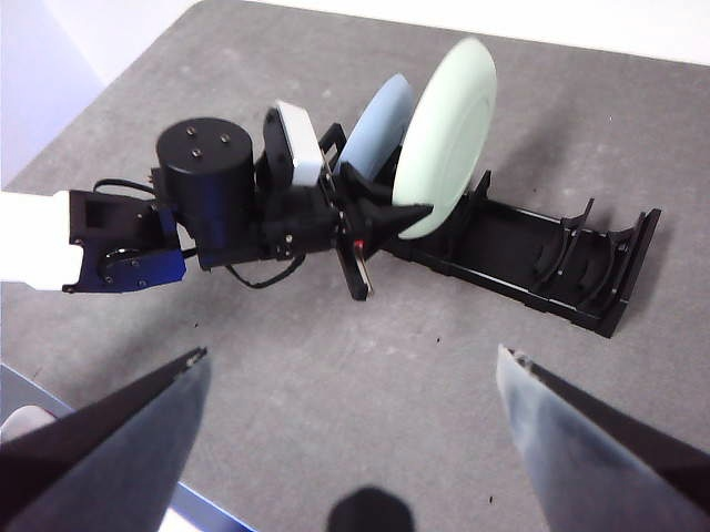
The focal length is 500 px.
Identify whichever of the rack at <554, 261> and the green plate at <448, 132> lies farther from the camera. rack
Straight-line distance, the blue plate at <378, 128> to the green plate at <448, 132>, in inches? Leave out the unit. 4.4
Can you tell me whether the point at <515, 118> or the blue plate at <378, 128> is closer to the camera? blue plate at <378, 128>
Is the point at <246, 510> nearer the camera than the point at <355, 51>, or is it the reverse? point at <246, 510>
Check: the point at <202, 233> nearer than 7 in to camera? No.
